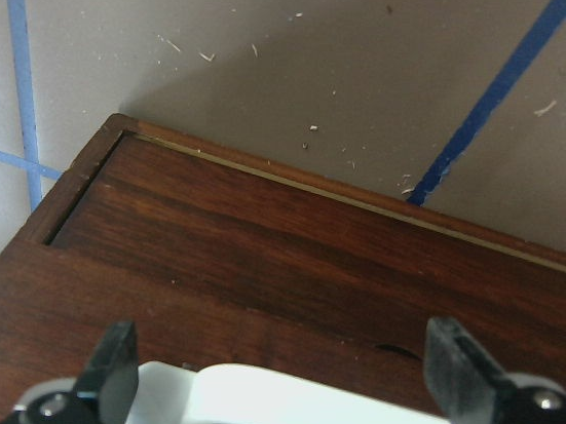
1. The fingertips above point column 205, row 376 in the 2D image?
Yes.
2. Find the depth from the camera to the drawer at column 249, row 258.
23.3 centimetres, roughly.
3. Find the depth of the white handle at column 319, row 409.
17.1 centimetres, roughly.
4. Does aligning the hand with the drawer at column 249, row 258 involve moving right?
no
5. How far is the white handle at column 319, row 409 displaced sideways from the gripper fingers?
1.5 centimetres to the right to line up with the white handle at column 319, row 409.
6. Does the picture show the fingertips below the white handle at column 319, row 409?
No.
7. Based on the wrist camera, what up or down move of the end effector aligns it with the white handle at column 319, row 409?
Around 3.6 centimetres down, I think.
